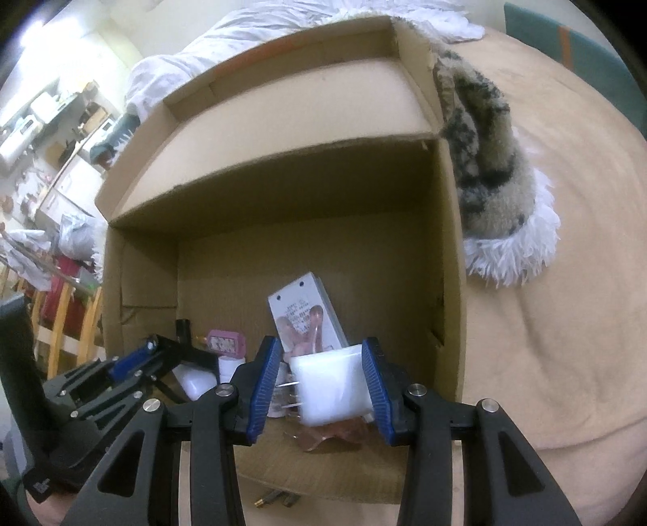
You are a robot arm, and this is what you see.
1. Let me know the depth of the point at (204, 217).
7.6 inches.
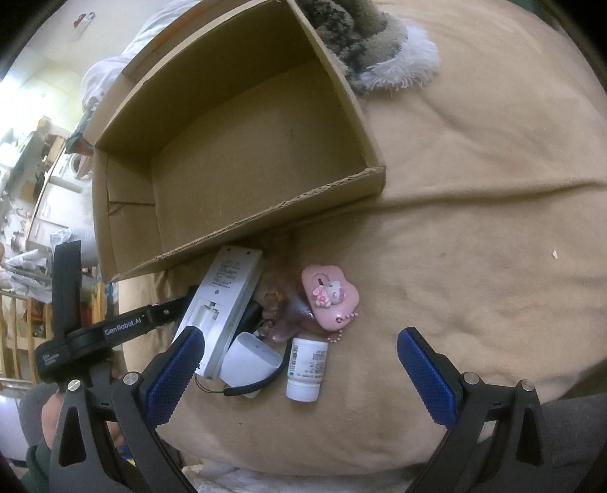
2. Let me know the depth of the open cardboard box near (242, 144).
8.9 inches.
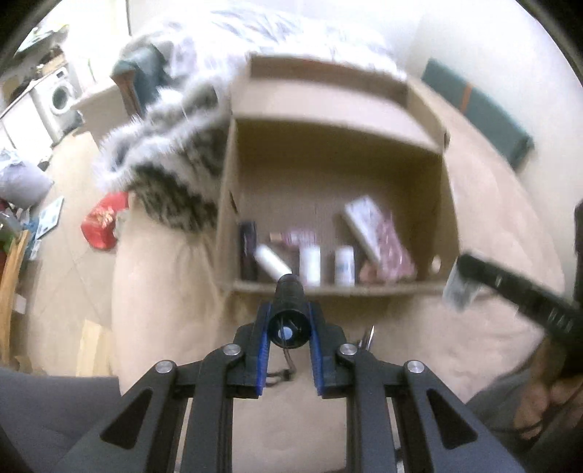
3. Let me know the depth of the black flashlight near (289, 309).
4.1 inches.
